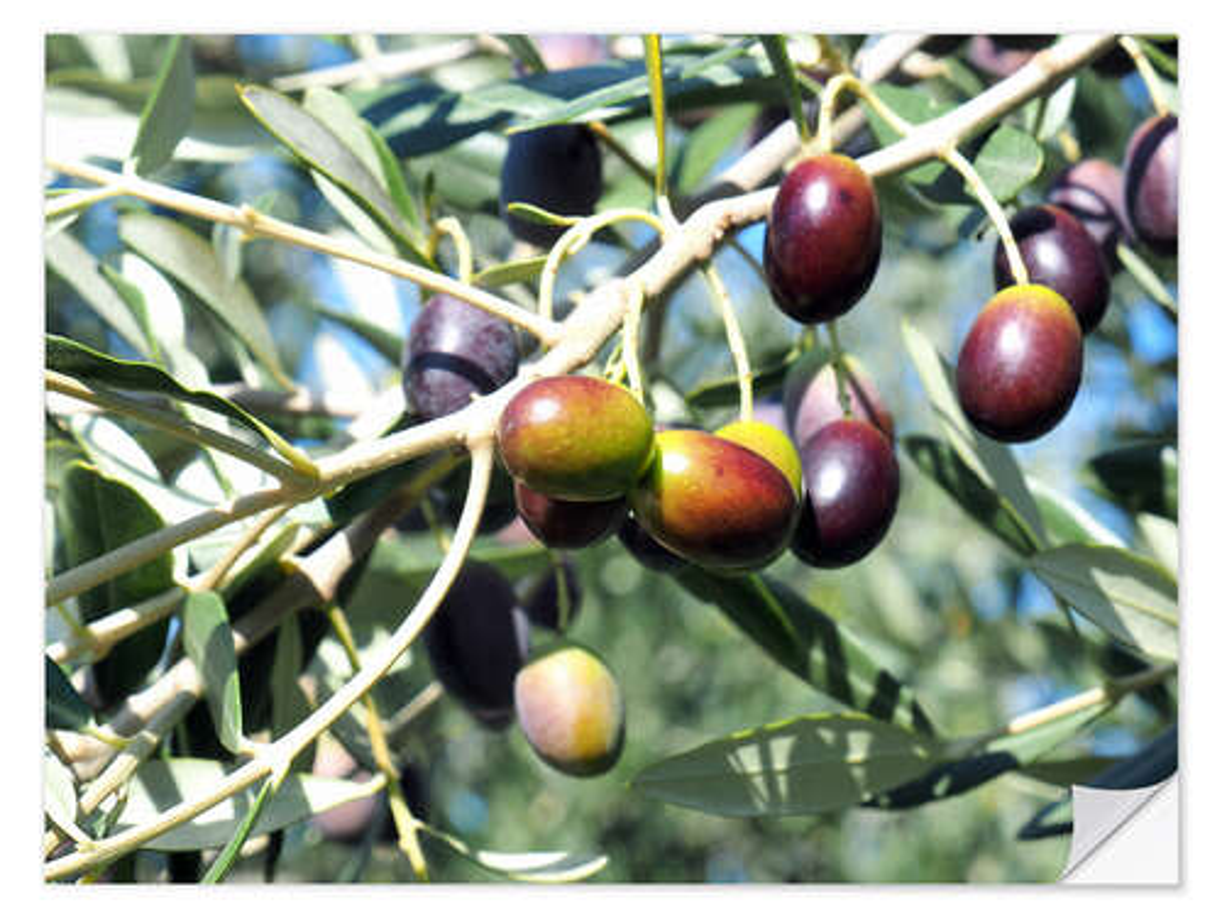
Report the point-to-point distance between the thin twig near [604, 314] and the purple olive near [1020, 363]. (Unit: inches) Tell me briefly.
Answer:
Close to 2 inches.
I need the length of the thin twig near [604, 314]. (Unit: inches) Tell me briefly.
Answer:
Roughly 6 inches at its longest.
